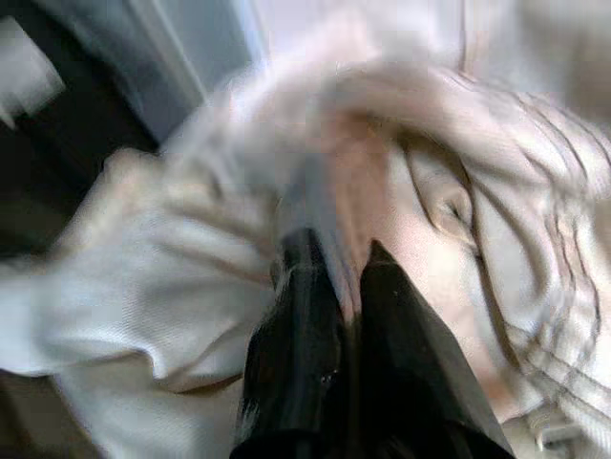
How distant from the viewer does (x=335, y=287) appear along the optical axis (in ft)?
0.226

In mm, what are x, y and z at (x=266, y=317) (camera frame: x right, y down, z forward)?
(-6, 15, 64)

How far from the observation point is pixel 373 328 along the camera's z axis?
0.065 metres

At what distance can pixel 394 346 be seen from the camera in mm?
61

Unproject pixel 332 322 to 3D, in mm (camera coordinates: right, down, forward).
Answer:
(4, 16, 63)

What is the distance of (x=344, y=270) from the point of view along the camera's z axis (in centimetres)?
7.1

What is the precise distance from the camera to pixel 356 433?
61mm

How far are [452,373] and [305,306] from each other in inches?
0.98

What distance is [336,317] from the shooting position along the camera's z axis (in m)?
0.065

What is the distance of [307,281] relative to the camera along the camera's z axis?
0.220ft

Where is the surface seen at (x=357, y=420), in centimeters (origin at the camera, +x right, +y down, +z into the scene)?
(0.8, 3.1, 6.2)

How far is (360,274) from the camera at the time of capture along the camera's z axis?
0.239 ft

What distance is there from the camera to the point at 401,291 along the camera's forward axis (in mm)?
68
